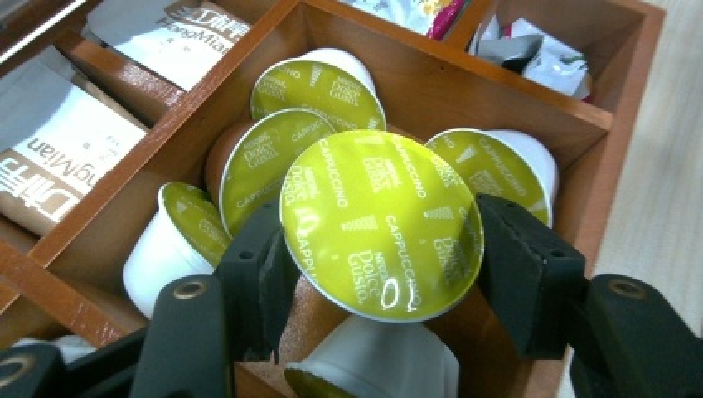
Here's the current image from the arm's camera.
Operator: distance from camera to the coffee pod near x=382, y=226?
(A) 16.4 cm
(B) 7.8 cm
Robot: (B) 7.8 cm
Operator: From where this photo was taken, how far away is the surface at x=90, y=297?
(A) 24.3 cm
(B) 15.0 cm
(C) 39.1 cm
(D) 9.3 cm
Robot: (D) 9.3 cm
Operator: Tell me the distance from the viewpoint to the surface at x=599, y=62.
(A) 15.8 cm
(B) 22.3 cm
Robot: (A) 15.8 cm
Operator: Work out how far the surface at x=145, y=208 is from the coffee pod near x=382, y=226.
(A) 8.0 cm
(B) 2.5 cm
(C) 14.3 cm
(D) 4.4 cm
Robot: (A) 8.0 cm
